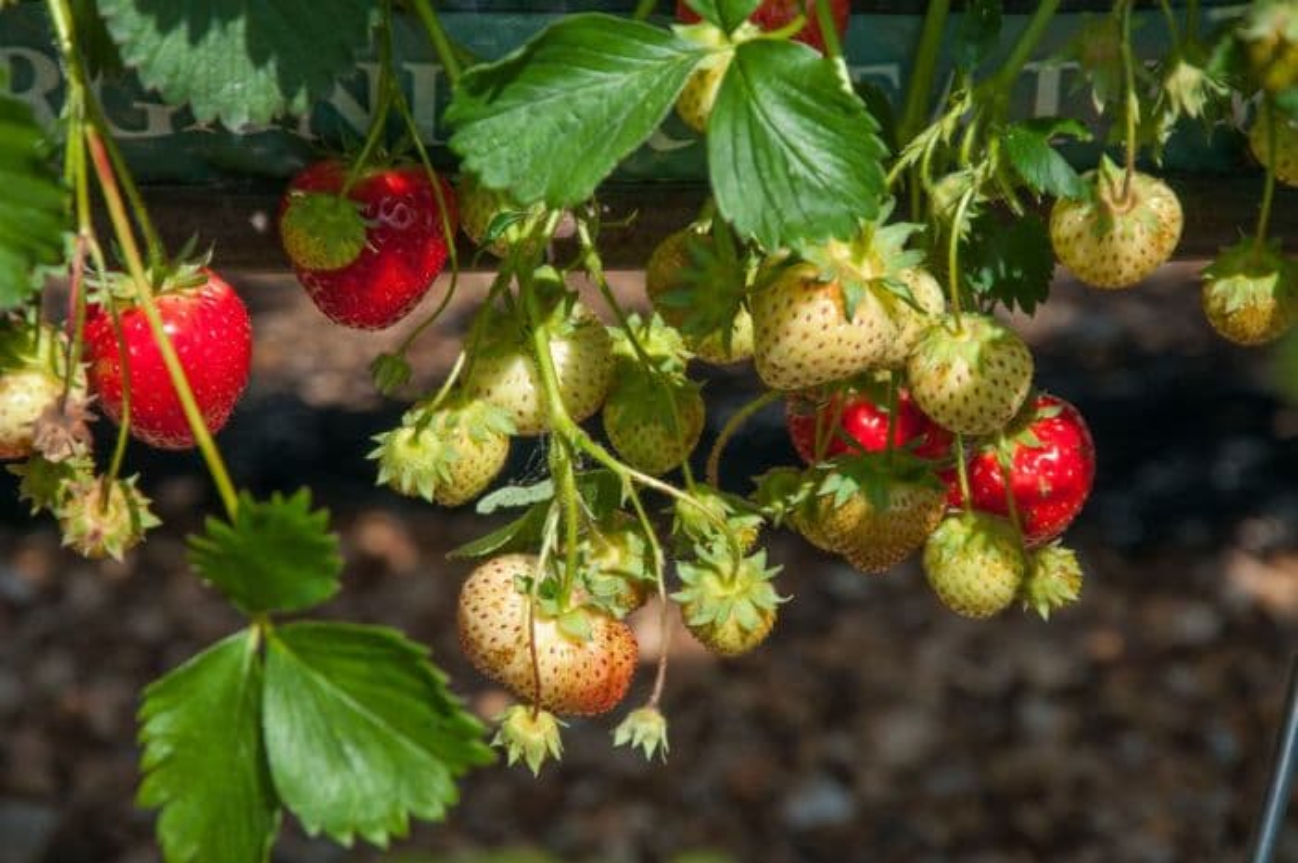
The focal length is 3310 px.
(1) How much is the width of the green unripe strawberry at (835,310), in cm?
Solution: That'd be about 2.7 cm.
(2) The green unripe strawberry at (835,310) is how far from the camera, in cm?
Solution: That's 64.2 cm.
(3) To pick up the red ripe strawberry at (197,349), how wide is it across, in cm?
Solution: Looks like 3.3 cm.
(4) Please tell me how long the green unripe strawberry at (835,310) is. Measure in cm.
Solution: 4.2 cm, roughly.
